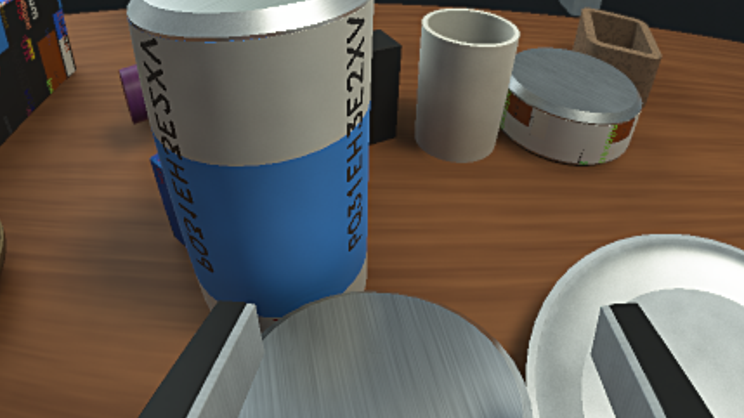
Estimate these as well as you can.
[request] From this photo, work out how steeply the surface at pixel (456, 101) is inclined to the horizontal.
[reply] 89°.
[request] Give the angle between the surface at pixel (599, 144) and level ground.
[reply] 90°.
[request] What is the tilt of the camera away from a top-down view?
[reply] 47°.
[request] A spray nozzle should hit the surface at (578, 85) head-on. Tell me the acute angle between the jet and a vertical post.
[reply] 0°.
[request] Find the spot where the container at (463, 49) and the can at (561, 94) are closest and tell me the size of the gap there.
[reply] 0.004 meters.
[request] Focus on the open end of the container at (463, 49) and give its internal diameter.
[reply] 0.043 meters.
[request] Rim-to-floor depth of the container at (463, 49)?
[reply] 0.063 meters.
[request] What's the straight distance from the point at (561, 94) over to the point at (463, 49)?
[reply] 0.068 meters.
